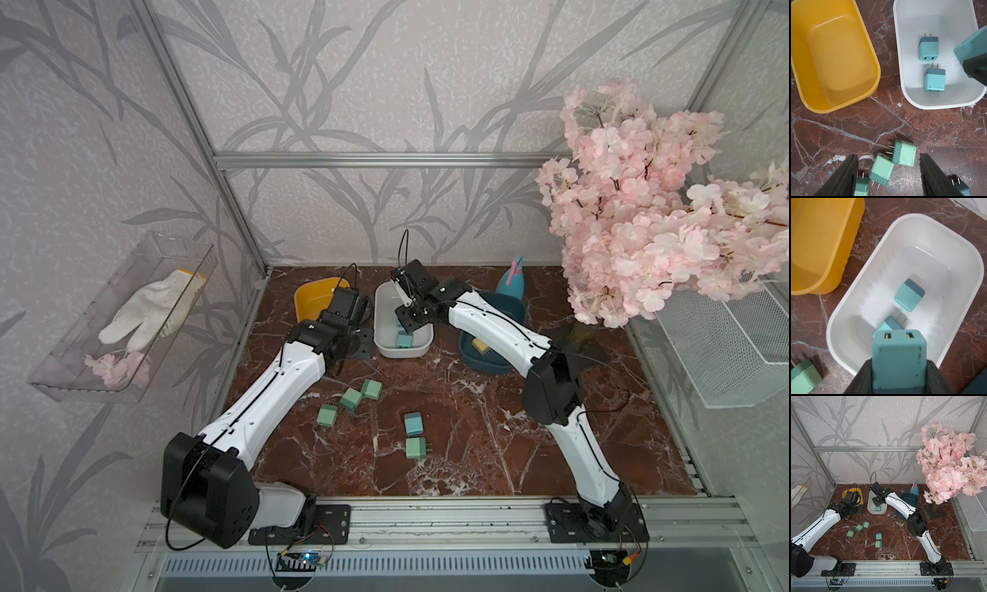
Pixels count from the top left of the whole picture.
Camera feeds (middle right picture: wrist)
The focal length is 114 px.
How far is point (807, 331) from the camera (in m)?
0.219
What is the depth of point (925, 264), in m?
0.239
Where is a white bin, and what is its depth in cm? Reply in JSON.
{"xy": [967, 250], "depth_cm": 18.5}
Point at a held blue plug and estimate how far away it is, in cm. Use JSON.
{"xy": [897, 352], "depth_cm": 8.1}
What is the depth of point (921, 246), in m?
0.232
